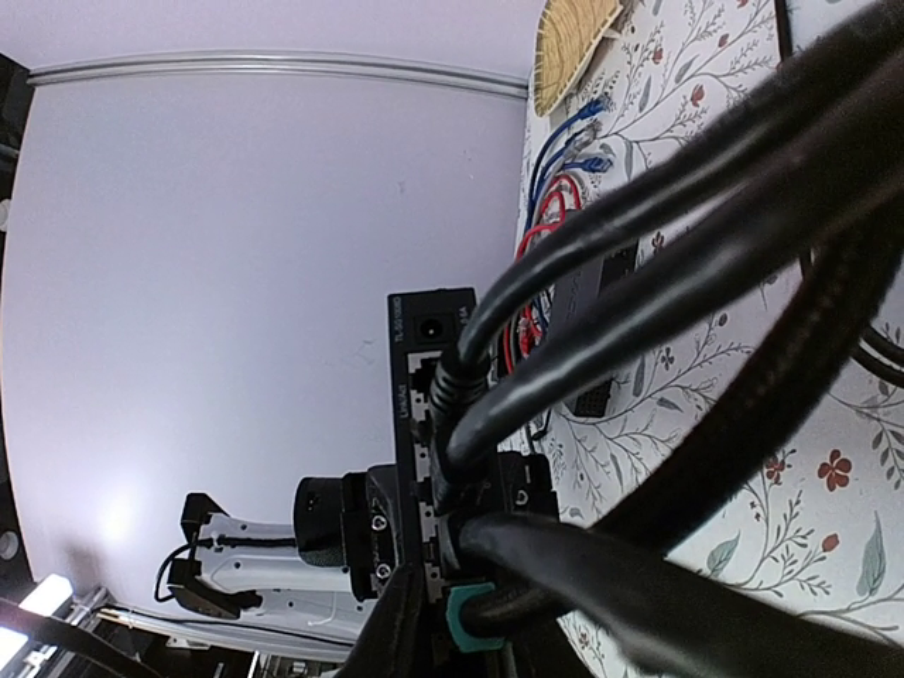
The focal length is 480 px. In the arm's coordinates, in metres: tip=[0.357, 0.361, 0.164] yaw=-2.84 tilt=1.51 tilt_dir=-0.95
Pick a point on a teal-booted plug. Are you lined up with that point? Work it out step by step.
Teal-booted plug: pixel (459, 593)
Spot straight below the gripper: (889, 530)
Offset right in the image: about 0.021 m (as if seen from straight overhead; perspective puts the point's pixel left of the landing spot)
Offset up in the image: about -0.009 m
Image right, in the arm's axes = (cos(yaw), sin(yaw)) = (cos(-2.84), sin(-2.84)) = (-0.955, -0.297)
Image up, in the arm's axes = (-sin(yaw), cos(yaw)) = (0.297, -0.955)
Move = offset right * image right + offset up * image up = 0.021 * (-0.955, -0.297) + (-0.009) * (0.297, -0.955) = (-0.023, 0.002) m
Target = tip + move = (0.357, 0.361) + (-0.023, 0.002) = (0.334, 0.363) m
Length of the move = sqrt((-0.023)^2 + 0.002^2) = 0.023 m
Lined up (within 0.02 m)? 0.023 >= 0.02, so no
